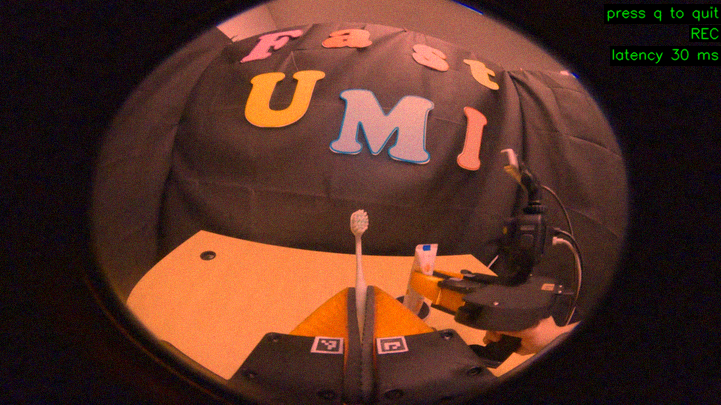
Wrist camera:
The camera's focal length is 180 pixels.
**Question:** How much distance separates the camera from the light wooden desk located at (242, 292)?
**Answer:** About 12.9 inches.

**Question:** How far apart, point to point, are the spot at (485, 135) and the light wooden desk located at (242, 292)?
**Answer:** About 46.7 inches.

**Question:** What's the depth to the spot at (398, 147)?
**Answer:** About 26.2 inches.

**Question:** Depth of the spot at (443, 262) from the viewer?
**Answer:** About 27.0 inches.

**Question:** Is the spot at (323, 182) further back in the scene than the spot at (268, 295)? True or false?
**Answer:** True.

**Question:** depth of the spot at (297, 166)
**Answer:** About 25.7 inches.

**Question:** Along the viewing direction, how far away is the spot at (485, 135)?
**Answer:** About 26.7 inches.

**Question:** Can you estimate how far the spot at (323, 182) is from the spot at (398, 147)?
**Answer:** About 13.1 inches.

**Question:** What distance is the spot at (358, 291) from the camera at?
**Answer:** About 5.2 inches.

